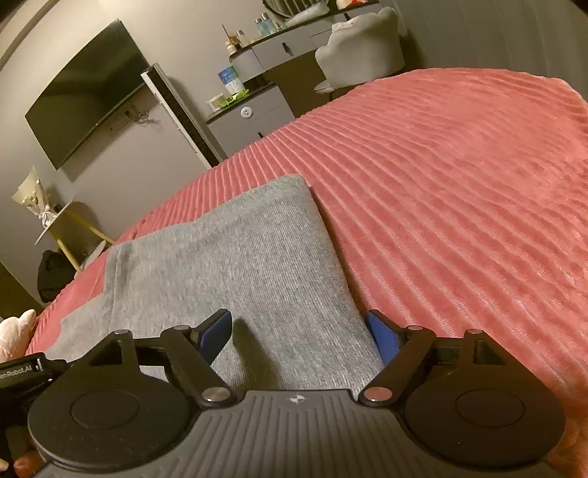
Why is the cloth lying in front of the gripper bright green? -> It isn't green; the cloth in front of the gripper is grey.
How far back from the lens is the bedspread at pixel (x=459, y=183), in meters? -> 0.19 metres
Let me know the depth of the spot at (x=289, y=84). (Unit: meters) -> 1.28 metres
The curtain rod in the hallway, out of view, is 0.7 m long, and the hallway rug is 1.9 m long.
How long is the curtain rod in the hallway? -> The hallway curtain rod is 0.7 m long.
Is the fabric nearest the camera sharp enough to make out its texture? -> Yes, the nearby fabric is in focus and its texture shows clearly.
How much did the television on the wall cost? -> I can't tell the television's price from a photo.
